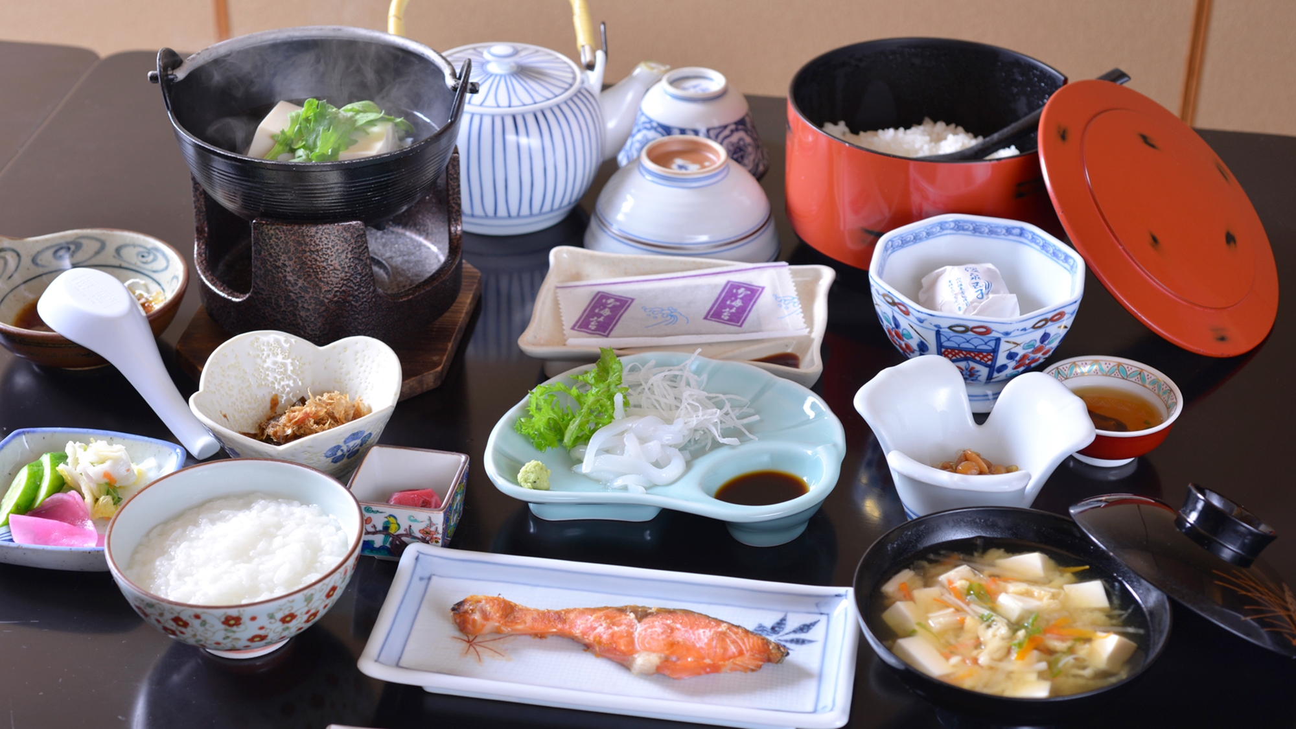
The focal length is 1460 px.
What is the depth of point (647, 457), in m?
0.729
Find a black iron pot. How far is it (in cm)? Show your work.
Position in the image: (320, 73)
Opposite edges: (170, 117), (457, 122)
Size in the image = sqrt((457 - 170)^2 + (122 - 117)^2) = 287 px
Physical size: about 15.9 cm
Distance from the camera = focal length * physical size / size in the image = 1460 * 15.9 / 287 = 80.9 cm
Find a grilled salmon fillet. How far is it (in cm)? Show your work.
Position in the image: (628, 634)
Opposite edges: (450, 611), (784, 655)
Size in the image = sqrt((784 - 450)^2 + (655 - 611)^2) = 337 px
Physical size: about 14.9 cm
Distance from the camera = focal length * physical size / size in the image = 1460 * 14.9 / 337 = 64.6 cm
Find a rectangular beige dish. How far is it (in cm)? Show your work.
Position in the image: (639, 266)
Opposite edges: (535, 302), (825, 326)
Size in the image = sqrt((825 - 535)^2 + (326 - 302)^2) = 291 px
Physical size: about 16.7 cm
Distance from the camera = focal length * physical size / size in the image = 1460 * 16.7 / 291 = 83.8 cm
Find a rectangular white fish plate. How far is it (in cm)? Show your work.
Position in the image: (600, 680)
Opposite edges: (378, 617), (853, 664)
Size in the image = sqrt((853 - 378)^2 + (664 - 617)^2) = 477 px
Physical size: about 21.1 cm
Distance from the camera = focal length * physical size / size in the image = 1460 * 21.1 / 477 = 64.6 cm
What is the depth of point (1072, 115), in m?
0.823
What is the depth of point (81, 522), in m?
0.685
